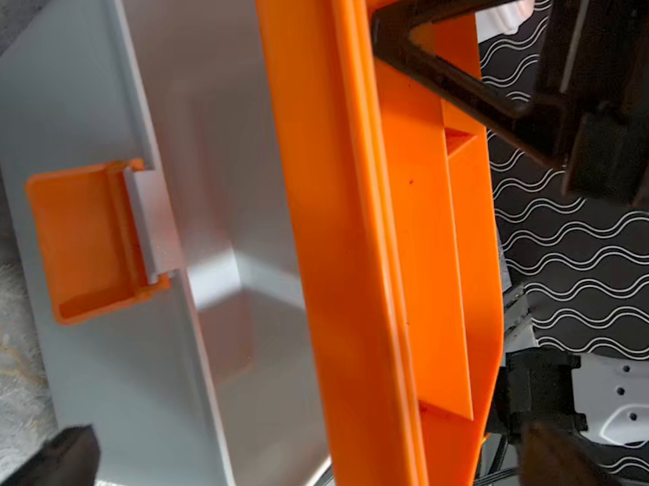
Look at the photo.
Can you tell how far point column 480, row 402 is from the camera in metres? Digits only. -> 0.23
In terms of distance to the camera, which is greater: point column 292, row 96 or point column 99, row 248? -> point column 99, row 248
Given 0.22m, is point column 621, row 189 nearer the camera than that? -> yes
For this image, determine the depth of point column 166, row 300. Report lengths in metres. Digits only. -> 0.15
